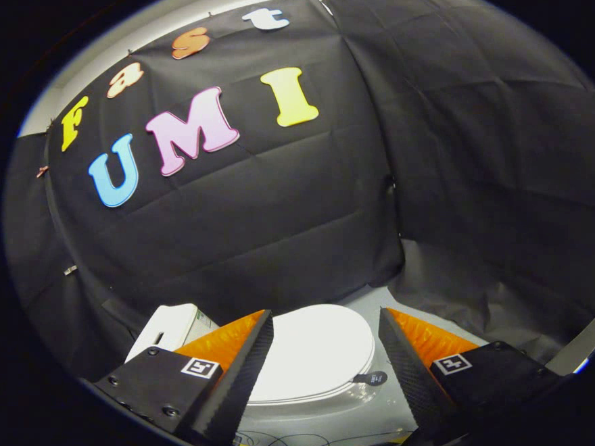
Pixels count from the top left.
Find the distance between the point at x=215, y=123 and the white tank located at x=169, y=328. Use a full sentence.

The 3D distance between the point at x=215, y=123 and the white tank located at x=169, y=328 comes to 811 millimeters.

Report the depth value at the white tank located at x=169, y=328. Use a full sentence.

The white tank located at x=169, y=328 is at a depth of 492 millimeters.

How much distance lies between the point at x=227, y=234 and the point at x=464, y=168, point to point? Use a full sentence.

The point at x=227, y=234 and the point at x=464, y=168 sit about 891 millimeters from each other.

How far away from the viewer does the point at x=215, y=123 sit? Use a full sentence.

The point at x=215, y=123 lies at roughly 728 millimeters from the camera.

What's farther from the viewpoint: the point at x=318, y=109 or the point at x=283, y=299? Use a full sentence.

Of the point at x=318, y=109 and the point at x=283, y=299, the camera is farther from the point at x=283, y=299.

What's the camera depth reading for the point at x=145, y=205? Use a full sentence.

Along the camera's viewing axis, the point at x=145, y=205 is 775 millimeters out.

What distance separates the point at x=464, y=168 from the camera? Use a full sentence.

The camera sees the point at x=464, y=168 at a depth of 524 millimeters.

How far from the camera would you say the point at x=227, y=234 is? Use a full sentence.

The picture puts the point at x=227, y=234 at a depth of 852 millimeters.

